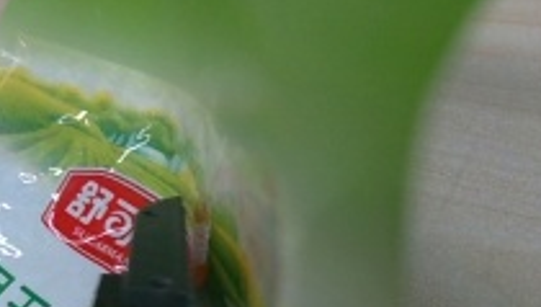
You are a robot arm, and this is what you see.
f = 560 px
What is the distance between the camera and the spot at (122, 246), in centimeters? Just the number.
9.2
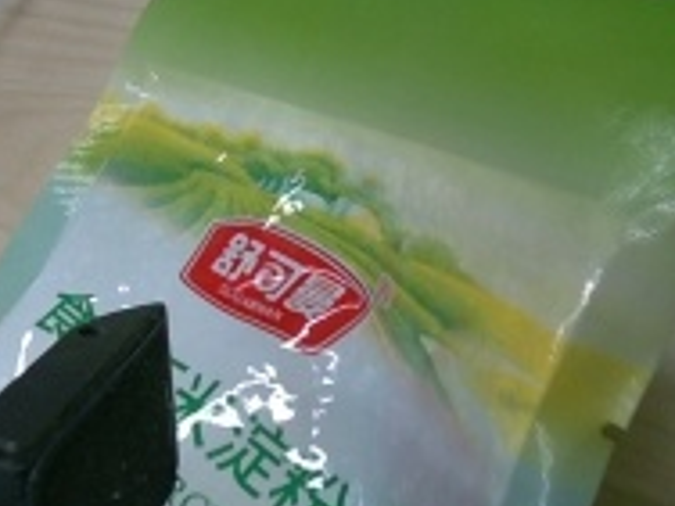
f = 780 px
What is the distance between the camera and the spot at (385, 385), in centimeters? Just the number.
12.6
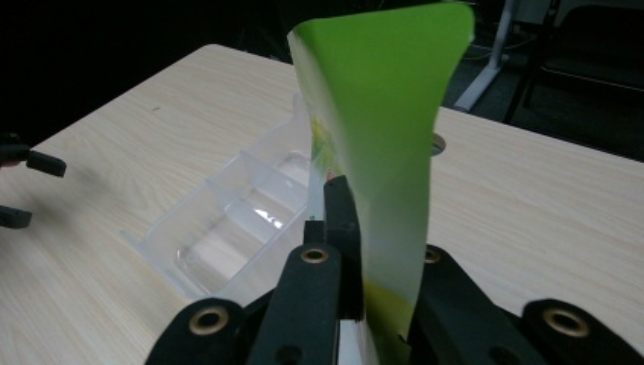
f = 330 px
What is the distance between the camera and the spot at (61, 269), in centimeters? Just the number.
37.6
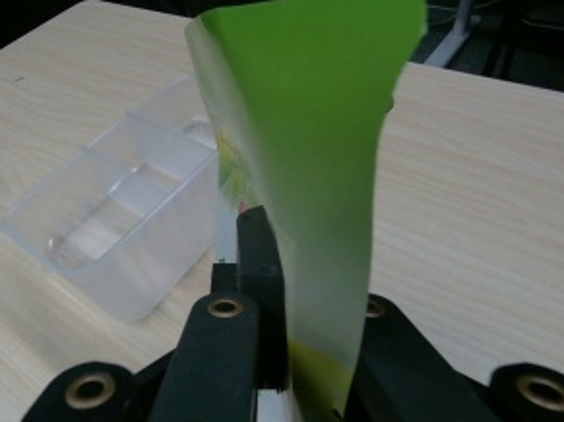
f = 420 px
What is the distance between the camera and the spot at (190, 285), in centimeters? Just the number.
31.2
